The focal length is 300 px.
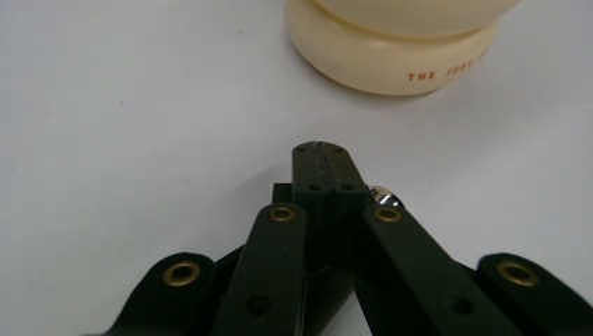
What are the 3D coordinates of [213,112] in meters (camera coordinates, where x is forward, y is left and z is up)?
(0.139, 0.038, 0.025)

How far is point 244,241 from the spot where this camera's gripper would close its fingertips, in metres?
0.04

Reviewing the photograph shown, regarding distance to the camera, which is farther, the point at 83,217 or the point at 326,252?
the point at 83,217

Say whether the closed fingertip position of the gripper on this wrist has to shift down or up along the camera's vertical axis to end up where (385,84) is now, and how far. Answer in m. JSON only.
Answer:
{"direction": "up", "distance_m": 0.039}

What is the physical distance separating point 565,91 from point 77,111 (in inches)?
9.29

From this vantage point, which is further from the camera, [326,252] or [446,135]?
[446,135]

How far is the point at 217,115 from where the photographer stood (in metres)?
0.14

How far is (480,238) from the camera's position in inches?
4.54

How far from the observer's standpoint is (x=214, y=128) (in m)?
0.14

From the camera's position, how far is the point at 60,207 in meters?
0.12

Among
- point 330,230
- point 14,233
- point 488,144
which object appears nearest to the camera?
point 330,230

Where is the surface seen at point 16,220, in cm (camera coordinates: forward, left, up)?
(11.3, 10.5, -2.0)

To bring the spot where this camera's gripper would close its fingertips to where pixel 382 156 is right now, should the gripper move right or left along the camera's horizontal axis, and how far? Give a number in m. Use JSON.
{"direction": "right", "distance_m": 0.027}

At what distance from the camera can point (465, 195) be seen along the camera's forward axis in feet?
0.41

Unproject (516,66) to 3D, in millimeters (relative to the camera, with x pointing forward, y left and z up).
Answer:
(159, -116, 54)

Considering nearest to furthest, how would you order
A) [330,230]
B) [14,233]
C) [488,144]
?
[330,230], [14,233], [488,144]

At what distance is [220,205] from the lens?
0.388 ft

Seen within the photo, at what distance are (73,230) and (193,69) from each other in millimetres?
88

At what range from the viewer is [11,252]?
0.352 feet

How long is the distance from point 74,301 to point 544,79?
0.23 m

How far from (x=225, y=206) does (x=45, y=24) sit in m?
0.15

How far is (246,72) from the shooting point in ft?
0.50

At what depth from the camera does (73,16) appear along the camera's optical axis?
0.556ft

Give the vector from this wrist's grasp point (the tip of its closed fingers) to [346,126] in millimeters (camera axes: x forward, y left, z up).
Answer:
(26, -12, 21)

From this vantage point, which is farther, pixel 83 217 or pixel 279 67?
pixel 279 67

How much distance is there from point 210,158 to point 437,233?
9.5 cm
